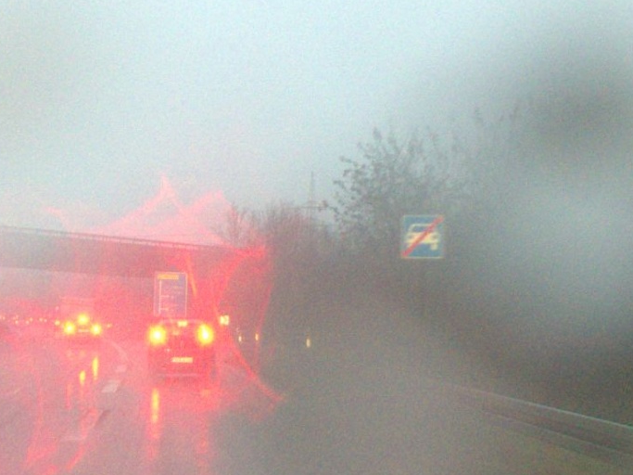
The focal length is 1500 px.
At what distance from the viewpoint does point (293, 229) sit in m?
22.1

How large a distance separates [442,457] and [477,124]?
4.63 m

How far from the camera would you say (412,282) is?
2208 cm

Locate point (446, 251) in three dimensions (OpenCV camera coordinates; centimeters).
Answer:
(188, 20, 2202)

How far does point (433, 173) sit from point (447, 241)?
977 millimetres

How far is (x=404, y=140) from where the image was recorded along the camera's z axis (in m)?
22.1

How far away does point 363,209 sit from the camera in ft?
72.5

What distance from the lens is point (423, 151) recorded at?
870 inches

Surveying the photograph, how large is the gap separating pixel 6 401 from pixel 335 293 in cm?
797

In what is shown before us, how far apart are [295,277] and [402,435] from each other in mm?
2701

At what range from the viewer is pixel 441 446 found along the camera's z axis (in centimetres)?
2186

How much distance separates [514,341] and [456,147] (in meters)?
2.83

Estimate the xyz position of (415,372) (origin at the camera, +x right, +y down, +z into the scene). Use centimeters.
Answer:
(144, 189, 2200)

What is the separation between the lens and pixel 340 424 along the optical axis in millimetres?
21655

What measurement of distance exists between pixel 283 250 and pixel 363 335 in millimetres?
1676

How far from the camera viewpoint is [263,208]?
22.1 m

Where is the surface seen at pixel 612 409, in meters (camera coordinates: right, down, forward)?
(6.01, 3.36, 30.83)

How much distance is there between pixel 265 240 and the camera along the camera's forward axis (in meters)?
21.9
